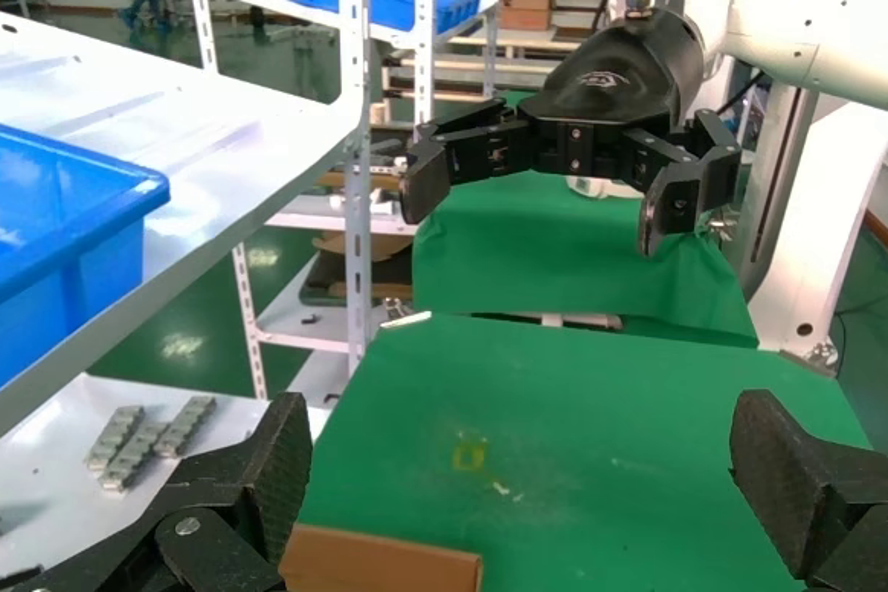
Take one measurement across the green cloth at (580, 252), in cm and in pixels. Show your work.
Actual size ~ 63.4 cm
Edges: (417, 234), (731, 270)
Apparent size = sqrt((731 - 417)**2 + (270 - 234)**2) = 316 px
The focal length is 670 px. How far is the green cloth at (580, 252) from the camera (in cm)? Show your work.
Depth = focal length * actual size / apparent size = 670 * 63.4 / 316 = 134.4 cm
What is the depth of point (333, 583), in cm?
54.3
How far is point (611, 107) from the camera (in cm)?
31.4
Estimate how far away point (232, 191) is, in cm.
51.4
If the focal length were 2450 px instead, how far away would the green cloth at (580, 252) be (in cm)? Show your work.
Depth = focal length * actual size / apparent size = 2450 * 63.4 / 316 = 491.6 cm
